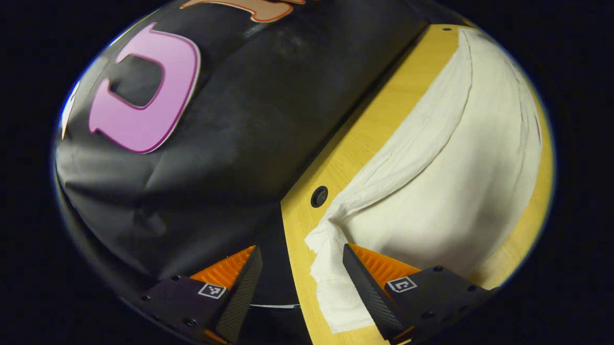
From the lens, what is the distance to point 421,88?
0.852 feet

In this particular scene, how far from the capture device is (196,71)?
241 millimetres

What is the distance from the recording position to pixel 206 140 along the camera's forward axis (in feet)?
1.077

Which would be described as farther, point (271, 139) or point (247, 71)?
point (271, 139)

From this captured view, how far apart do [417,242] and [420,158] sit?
0.114 metres

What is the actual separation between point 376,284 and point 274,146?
391 millimetres

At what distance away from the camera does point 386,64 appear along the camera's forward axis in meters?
0.409

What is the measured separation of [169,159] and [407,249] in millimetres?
481

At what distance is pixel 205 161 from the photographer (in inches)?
13.75

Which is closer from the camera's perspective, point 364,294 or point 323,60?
point 364,294

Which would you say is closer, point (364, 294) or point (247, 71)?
point (364, 294)

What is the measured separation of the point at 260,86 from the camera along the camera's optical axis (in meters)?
0.322

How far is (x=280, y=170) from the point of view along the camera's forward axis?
0.458 m

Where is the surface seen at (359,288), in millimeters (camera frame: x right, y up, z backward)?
(39, -94, -89)

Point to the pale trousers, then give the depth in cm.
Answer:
(439, 190), 14.0 cm

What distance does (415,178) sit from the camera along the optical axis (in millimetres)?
177

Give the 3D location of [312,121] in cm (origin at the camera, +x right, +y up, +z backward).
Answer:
(1.6, 14.9, -41.9)

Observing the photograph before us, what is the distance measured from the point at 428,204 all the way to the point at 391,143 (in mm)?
132
